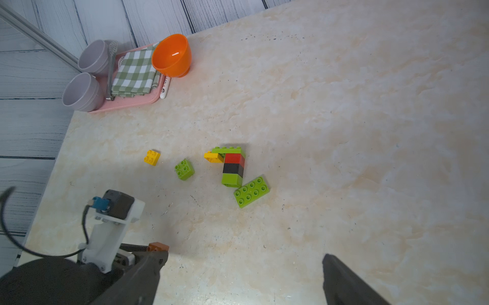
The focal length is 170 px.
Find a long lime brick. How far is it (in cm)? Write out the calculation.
Position in the image: (251, 192)
Edges: (236, 200), (266, 183)
Span in pixels = sqrt((266 - 236)^2 + (200 - 183)^2) = 34 px
True span ≈ 6.4 cm
Distance = focal length * true span / span in pixels = 170 * 6.4 / 34 = 32.0 cm
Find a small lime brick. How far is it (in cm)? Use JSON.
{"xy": [184, 169], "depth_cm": 36.7}
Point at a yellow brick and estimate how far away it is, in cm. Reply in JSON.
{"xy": [152, 157], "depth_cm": 42.0}
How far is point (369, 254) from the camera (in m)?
0.252
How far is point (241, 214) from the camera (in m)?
0.326
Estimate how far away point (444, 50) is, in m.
0.303
